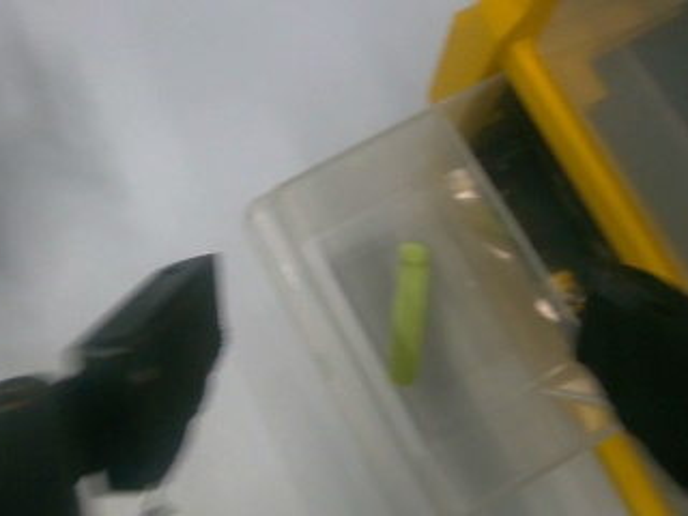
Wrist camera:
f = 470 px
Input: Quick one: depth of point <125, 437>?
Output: 0.064 meters from the camera.
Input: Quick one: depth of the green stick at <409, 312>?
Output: 0.212 meters from the camera.
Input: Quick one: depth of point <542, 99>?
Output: 0.142 meters from the camera.
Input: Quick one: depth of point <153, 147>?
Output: 0.266 meters from the camera.
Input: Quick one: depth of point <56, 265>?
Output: 0.253 meters from the camera.
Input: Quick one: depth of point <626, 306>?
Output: 0.075 meters from the camera.
